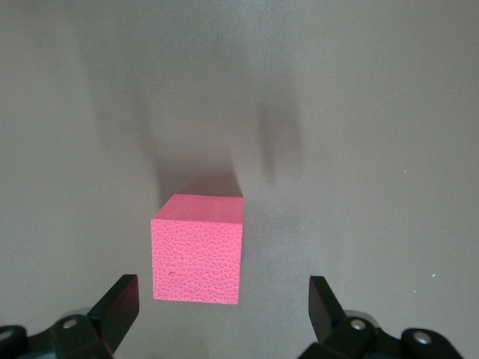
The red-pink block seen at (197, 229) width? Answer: roughly 5.9 cm
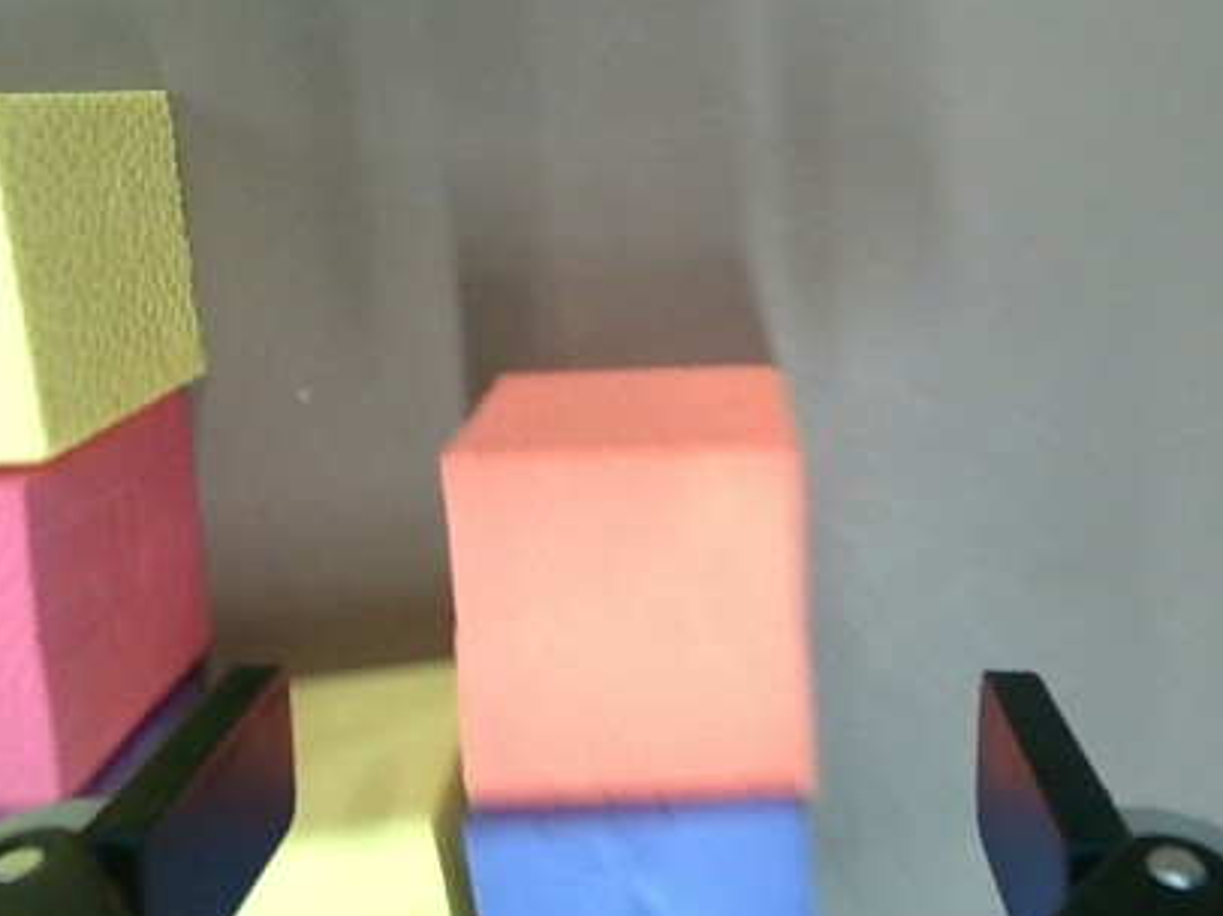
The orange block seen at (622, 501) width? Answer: roughly 5.6 cm
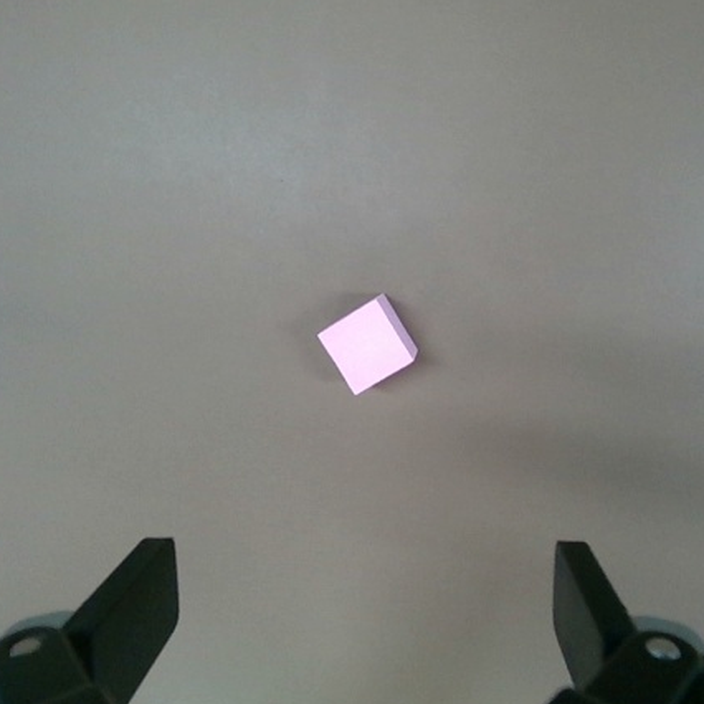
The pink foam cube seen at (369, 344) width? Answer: roughly 6.5 cm
